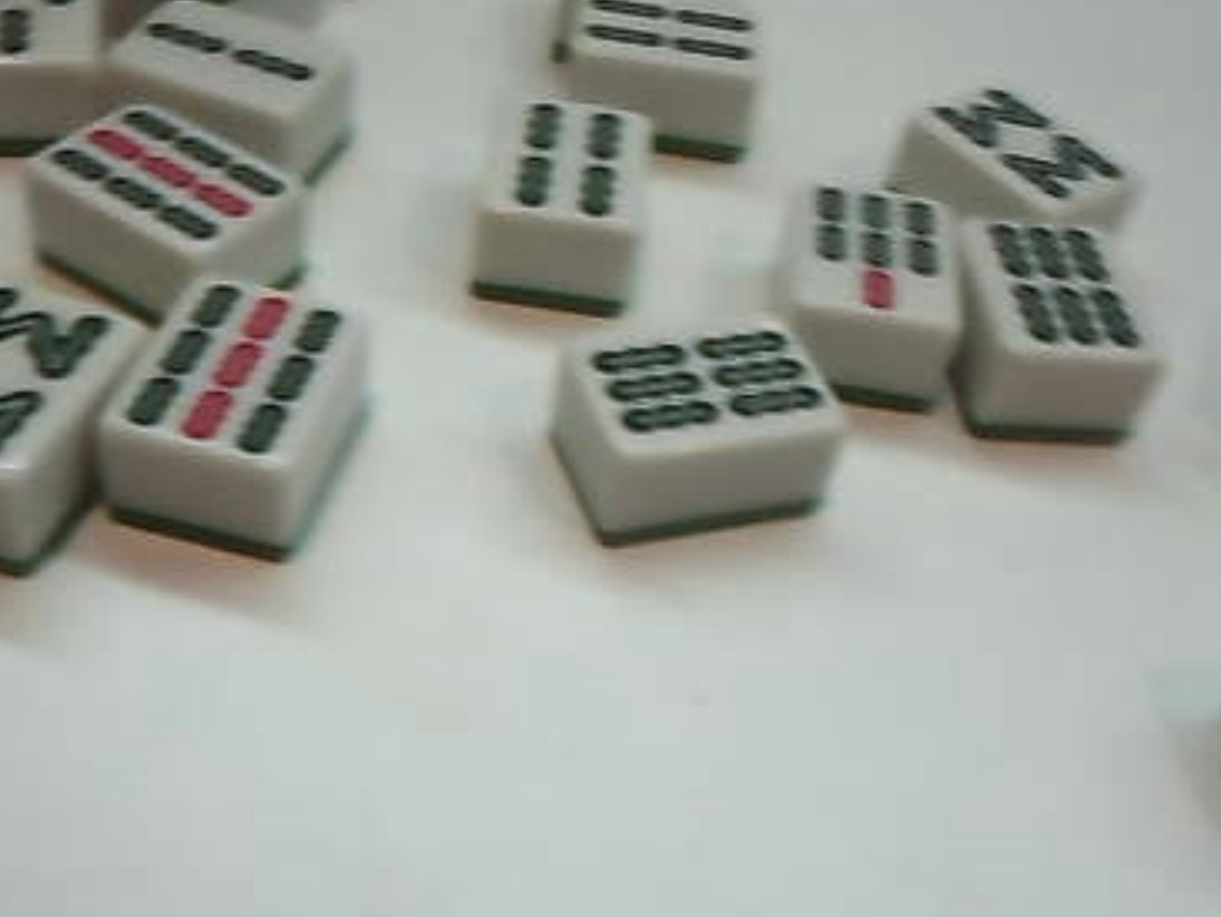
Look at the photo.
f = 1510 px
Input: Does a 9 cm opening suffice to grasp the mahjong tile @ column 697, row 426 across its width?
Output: yep
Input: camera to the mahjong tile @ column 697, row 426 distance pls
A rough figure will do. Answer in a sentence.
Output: Along the camera's viewing axis, the mahjong tile @ column 697, row 426 is 26 cm out.
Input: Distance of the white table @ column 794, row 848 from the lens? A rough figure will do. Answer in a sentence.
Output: From the lens, the white table @ column 794, row 848 is about 23 cm away.
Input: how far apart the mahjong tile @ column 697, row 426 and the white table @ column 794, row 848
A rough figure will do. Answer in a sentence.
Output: The distance from the mahjong tile @ column 697, row 426 to the white table @ column 794, row 848 is 7 cm.
